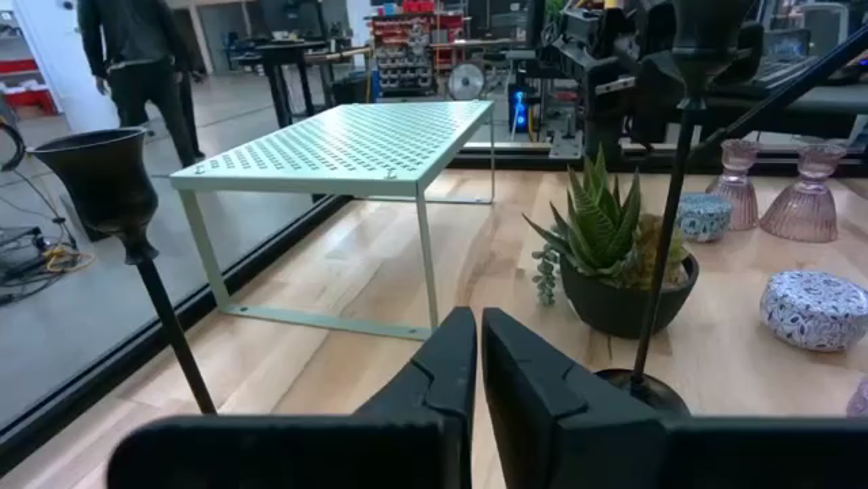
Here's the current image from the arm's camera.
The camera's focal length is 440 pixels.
<question>how far ahead along the gripper direction is the dark pot at 610,306
(a) 39.6 centimetres (b) 10.5 centimetres (c) 20.4 centimetres (d) 76.8 centimetres</question>
<answer>c</answer>
<question>How far are the gripper fingertips from the spiky green plant at 592,239?
(a) 25.5 centimetres (b) 16.8 centimetres</question>
<answer>a</answer>
<question>Which side of the fingers is the dark pot at 610,306 on, and how far over?
(a) right 12.2 centimetres (b) left 12.2 centimetres</question>
<answer>a</answer>
